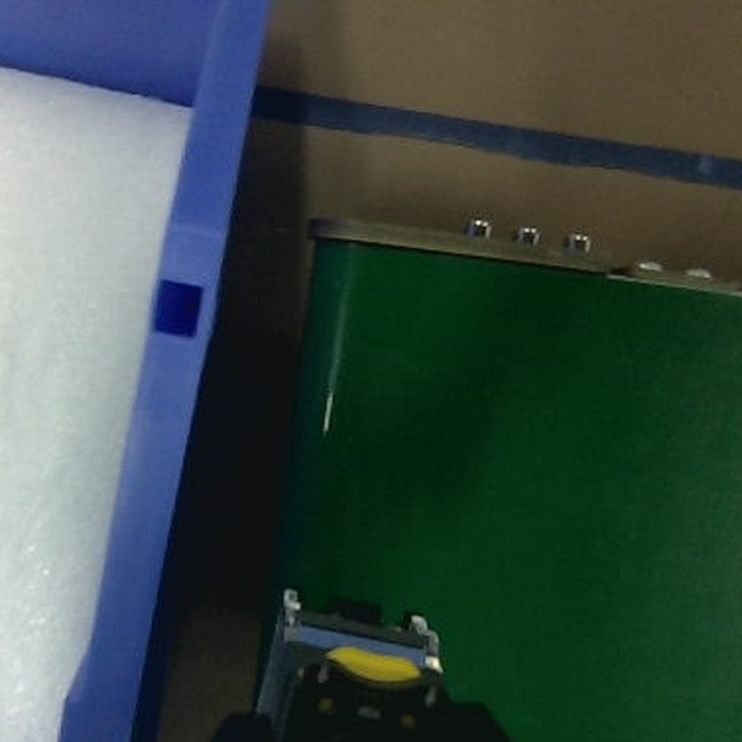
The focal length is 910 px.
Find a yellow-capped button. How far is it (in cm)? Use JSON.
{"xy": [384, 668], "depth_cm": 15.9}
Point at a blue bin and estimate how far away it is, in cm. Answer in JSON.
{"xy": [170, 28], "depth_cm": 25.0}
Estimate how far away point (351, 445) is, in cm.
25.2
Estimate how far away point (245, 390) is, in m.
0.318
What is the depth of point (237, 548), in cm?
32.6
